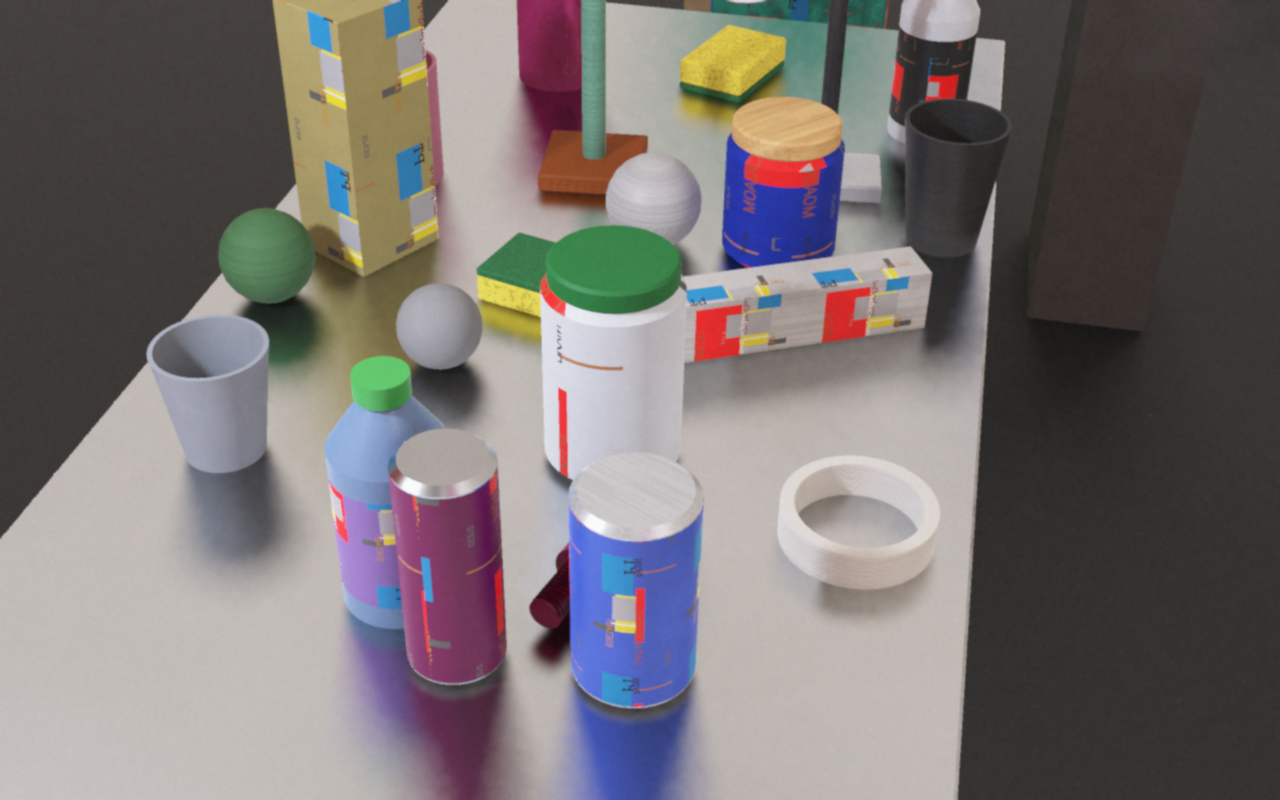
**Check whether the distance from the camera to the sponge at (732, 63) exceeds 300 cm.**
no

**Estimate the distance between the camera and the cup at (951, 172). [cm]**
~112.9 cm

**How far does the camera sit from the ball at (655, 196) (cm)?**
~113.5 cm

